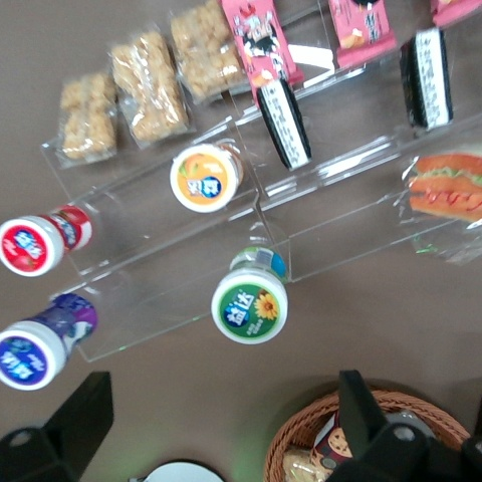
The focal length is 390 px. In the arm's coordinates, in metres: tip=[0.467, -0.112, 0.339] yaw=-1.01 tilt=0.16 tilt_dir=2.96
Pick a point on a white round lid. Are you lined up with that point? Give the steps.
White round lid: pixel (250, 303)
Spot straight below the gripper: (260, 271)
Offset right in the picture ≈ -0.006 m
Offset up in the picture ≈ -0.021 m
Picture right, in the arm's axes = (cos(yaw), sin(yaw)) = (cos(-1.01), sin(-1.01)) = (0.532, -0.847)
Picture up, in the arm's axes = (-sin(yaw), cos(yaw)) = (0.847, 0.532)
Move = offset right · picture right + offset up · picture up = -0.006 · (0.532, -0.847) + (-0.021) · (0.847, 0.532) = (-0.021, -0.006) m
New position = tip + move = (0.467, -0.112) + (-0.021, -0.006) = (0.446, -0.118) m
Distance to move = √((-0.021)² + (-0.006)²) = 0.022 m
Lined up (within 0.02 m)? 0.022 ≥ 0.02, so no
